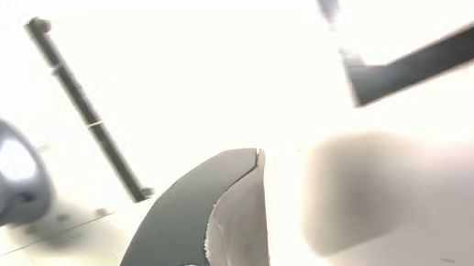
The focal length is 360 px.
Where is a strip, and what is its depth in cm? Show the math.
Location: (85, 106)
Edges: (33, 18), (144, 199)
Size in pixels = √((144 - 33)² + (199 - 18)²) = 212 px
True size ≈ 15.0 cm
Depth = focal length · true size / size in pixels = 360 · 15.0 / 212 = 25.5 cm
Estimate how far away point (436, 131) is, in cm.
18.9
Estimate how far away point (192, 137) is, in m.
0.244
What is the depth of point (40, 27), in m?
0.249
